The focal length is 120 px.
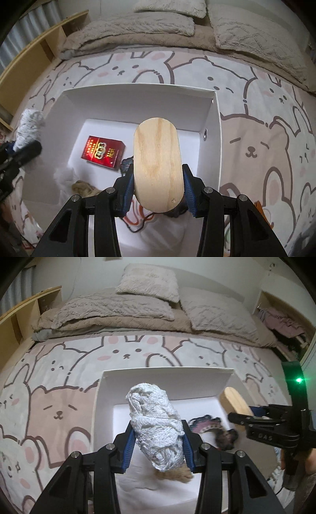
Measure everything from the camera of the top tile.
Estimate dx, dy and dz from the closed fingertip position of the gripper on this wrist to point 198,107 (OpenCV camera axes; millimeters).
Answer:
(58, -80, 47)

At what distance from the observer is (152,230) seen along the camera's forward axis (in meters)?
0.167

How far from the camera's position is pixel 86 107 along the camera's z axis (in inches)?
9.48

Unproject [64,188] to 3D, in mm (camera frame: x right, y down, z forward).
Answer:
(-199, 111, 183)

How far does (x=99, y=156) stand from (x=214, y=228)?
0.739 ft

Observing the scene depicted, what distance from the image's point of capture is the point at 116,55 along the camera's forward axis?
1.417 feet

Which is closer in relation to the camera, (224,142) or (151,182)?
(151,182)

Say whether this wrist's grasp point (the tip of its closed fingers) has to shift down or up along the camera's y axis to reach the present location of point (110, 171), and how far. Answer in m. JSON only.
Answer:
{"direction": "down", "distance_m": 0.035}

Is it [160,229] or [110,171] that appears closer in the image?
[160,229]

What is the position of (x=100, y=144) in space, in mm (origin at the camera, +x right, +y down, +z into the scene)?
(-119, 18, 227)

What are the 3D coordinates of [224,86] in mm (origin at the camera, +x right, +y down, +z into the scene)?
(192, -143, 299)

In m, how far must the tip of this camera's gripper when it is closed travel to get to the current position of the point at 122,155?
0.130

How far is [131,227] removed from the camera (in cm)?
17.0

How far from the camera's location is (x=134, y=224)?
0.171 metres

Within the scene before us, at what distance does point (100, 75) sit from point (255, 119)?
20.66 inches

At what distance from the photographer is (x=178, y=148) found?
4.27 inches

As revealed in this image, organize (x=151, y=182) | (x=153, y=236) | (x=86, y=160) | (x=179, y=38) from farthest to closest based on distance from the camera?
(x=179, y=38)
(x=86, y=160)
(x=153, y=236)
(x=151, y=182)

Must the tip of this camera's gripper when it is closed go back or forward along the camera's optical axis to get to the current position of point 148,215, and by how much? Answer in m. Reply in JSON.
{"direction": "forward", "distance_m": 0.045}

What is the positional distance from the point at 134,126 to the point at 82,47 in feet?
2.059

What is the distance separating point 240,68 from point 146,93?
1.386 ft

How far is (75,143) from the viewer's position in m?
0.264

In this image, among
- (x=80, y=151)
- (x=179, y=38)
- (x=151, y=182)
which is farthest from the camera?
(x=179, y=38)

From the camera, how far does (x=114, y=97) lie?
0.641 ft

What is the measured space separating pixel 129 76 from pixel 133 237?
0.425 meters

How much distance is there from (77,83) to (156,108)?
408 millimetres

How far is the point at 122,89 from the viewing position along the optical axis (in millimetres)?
174

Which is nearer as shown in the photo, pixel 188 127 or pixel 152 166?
pixel 152 166
